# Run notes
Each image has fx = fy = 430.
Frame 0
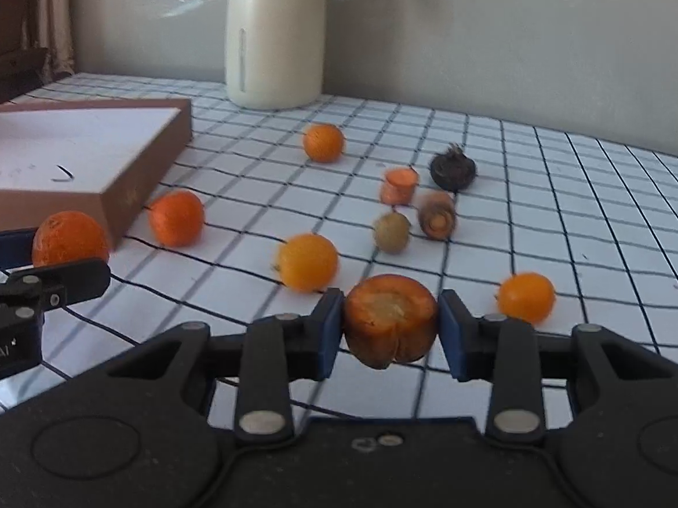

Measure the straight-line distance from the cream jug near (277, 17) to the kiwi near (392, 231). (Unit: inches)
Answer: ~13.5 in.
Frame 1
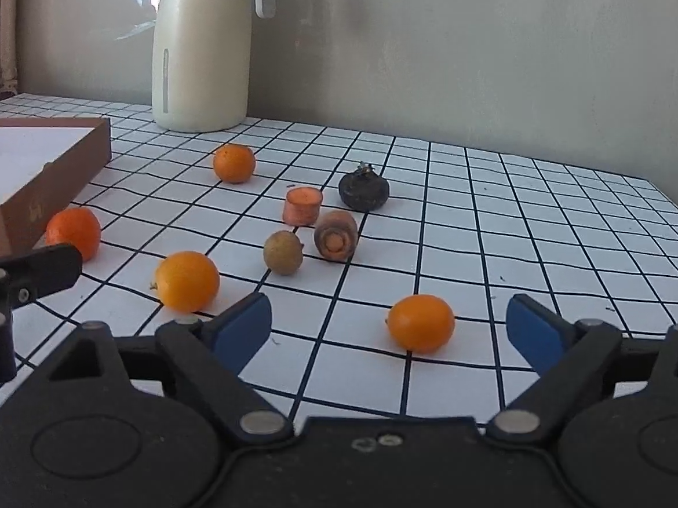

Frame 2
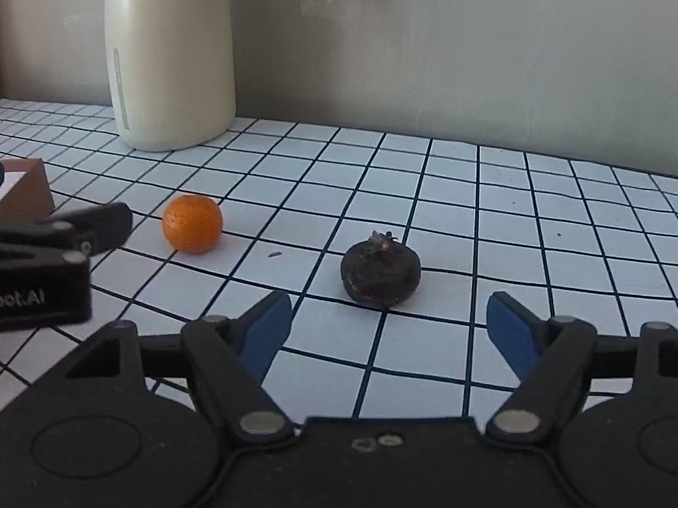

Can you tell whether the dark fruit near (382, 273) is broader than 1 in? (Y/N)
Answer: Y.
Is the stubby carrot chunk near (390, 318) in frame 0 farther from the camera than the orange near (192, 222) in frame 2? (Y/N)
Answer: N.
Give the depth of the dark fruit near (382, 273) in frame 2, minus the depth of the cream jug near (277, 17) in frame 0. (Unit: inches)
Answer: -10.2 in.
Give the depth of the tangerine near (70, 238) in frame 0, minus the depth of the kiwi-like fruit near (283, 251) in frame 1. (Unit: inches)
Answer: -3.8 in.
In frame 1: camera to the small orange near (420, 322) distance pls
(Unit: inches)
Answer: ~8.1 in.
